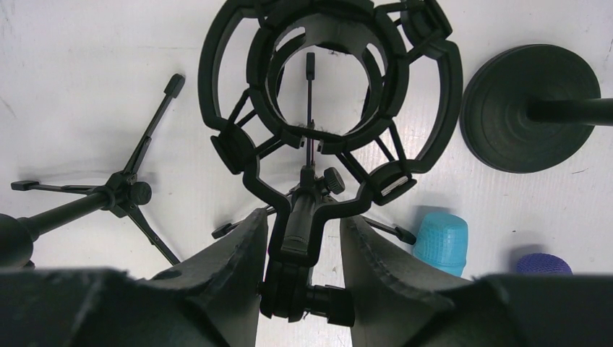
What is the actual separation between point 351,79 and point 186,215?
0.693 feet

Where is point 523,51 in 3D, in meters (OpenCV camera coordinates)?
(0.179, -0.103, 0.256)

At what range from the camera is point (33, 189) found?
0.327m

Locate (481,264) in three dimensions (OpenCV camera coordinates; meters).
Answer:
(0.175, 0.088, 0.310)

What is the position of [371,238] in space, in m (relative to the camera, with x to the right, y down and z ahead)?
(0.021, 0.020, 0.102)

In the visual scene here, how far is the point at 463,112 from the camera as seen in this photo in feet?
0.895

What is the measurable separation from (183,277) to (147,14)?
295 millimetres

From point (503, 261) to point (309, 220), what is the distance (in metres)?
0.279

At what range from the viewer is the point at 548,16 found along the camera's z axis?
0.257 meters

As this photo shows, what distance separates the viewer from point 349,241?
0.377 feet

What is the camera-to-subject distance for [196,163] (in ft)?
1.007

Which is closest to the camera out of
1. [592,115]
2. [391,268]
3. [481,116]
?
[391,268]

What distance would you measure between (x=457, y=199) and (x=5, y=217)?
318 mm

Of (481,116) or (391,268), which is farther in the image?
(481,116)

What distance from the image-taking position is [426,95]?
10.93 inches

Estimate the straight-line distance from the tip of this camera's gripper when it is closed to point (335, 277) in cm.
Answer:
19.8

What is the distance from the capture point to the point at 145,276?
0.340m

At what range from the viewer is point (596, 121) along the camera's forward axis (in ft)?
0.656

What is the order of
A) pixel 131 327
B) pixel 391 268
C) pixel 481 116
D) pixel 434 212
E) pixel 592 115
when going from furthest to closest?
pixel 434 212 > pixel 481 116 > pixel 592 115 > pixel 391 268 > pixel 131 327

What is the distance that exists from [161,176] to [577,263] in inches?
16.51

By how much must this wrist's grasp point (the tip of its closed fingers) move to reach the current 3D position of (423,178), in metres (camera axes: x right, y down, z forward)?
(0.111, -0.016, 0.145)

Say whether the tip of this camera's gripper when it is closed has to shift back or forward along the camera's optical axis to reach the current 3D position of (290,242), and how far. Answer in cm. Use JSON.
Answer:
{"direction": "back", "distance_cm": 3.7}

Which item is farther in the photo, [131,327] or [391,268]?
[391,268]

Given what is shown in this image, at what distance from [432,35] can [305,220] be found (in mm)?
78

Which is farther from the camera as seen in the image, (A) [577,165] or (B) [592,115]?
(A) [577,165]

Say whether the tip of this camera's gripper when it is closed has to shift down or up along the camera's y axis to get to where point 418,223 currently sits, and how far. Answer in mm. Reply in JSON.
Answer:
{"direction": "down", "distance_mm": 29}

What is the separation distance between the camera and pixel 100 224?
330mm
